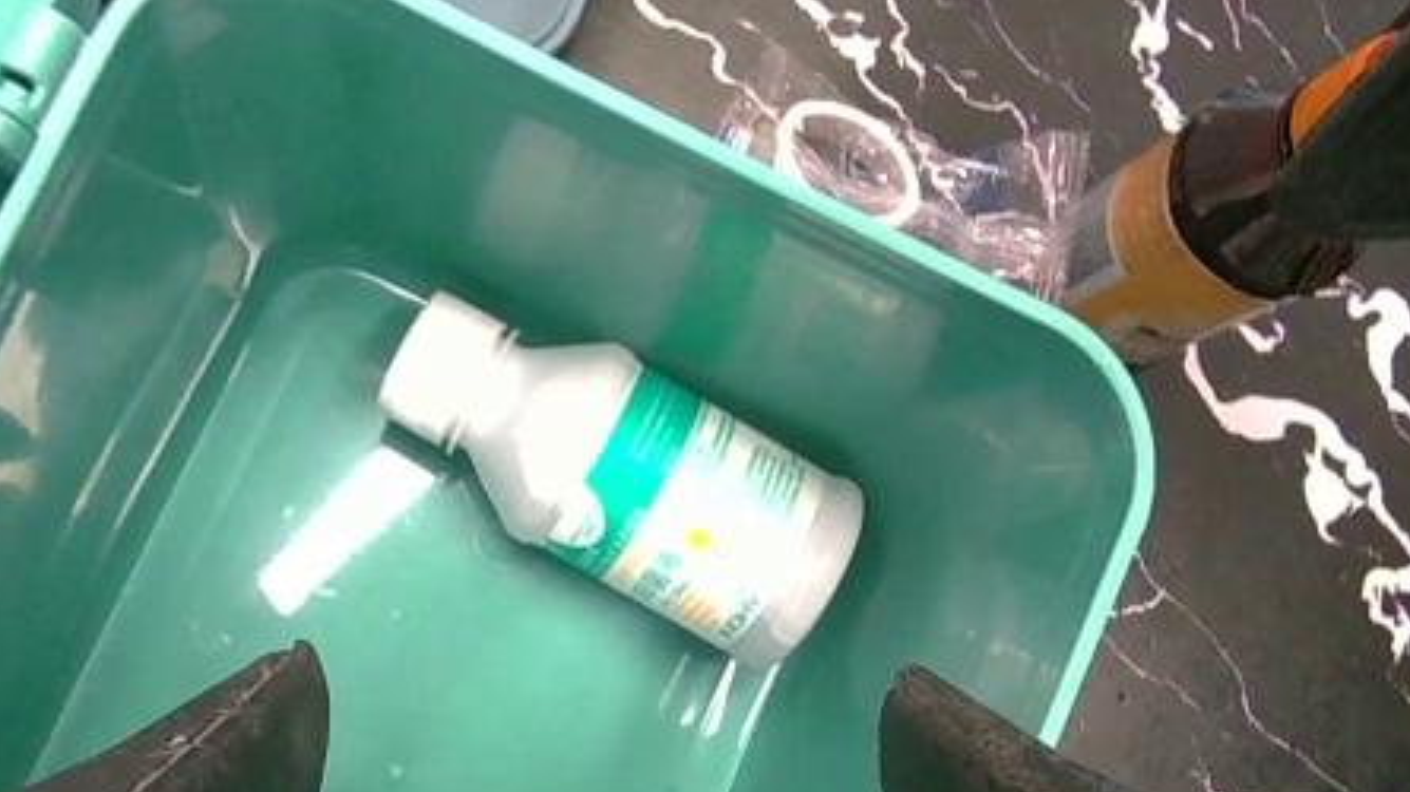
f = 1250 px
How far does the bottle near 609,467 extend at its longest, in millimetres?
approx. 99 mm
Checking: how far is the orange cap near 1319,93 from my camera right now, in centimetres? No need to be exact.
approx. 22 cm
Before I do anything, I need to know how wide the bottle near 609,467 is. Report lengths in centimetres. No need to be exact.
approx. 4 cm
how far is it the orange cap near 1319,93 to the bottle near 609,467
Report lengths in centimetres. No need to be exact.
approx. 15 cm
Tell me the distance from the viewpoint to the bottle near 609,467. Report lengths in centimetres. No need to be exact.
approx. 24 cm
